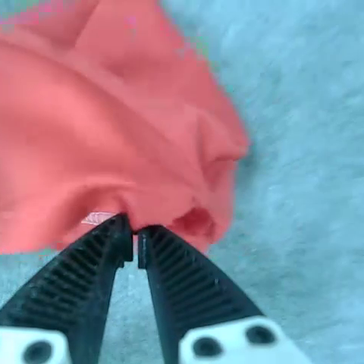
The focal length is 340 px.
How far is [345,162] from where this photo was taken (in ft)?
0.751

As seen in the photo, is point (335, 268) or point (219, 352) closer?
point (219, 352)

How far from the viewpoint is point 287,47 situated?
8.00 inches

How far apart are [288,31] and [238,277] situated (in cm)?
16.1

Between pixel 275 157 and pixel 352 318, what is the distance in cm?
14.3

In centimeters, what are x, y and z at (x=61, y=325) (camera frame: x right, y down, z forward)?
(-2.8, 3.4, 8.0)

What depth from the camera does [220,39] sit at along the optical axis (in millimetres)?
198

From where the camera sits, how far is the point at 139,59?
17.5cm

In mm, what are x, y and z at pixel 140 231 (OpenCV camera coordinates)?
(-16, 20, 135)

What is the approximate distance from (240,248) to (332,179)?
7.5 cm

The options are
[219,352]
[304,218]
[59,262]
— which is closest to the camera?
[219,352]

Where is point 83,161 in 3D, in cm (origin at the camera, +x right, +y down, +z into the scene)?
(-4.4, -0.9, 14.9)

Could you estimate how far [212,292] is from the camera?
3.77 inches

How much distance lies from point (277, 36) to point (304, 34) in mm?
16

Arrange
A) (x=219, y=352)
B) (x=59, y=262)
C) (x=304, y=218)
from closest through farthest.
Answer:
(x=219, y=352) < (x=59, y=262) < (x=304, y=218)

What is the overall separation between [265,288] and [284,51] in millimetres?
160

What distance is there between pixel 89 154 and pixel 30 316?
0.080 meters

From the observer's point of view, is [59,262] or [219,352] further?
[59,262]

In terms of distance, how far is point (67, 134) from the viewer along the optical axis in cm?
14.7

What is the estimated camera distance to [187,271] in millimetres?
105

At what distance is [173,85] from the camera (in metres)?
0.174

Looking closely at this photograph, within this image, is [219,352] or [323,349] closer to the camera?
[219,352]

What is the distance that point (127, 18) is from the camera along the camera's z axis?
0.588 feet
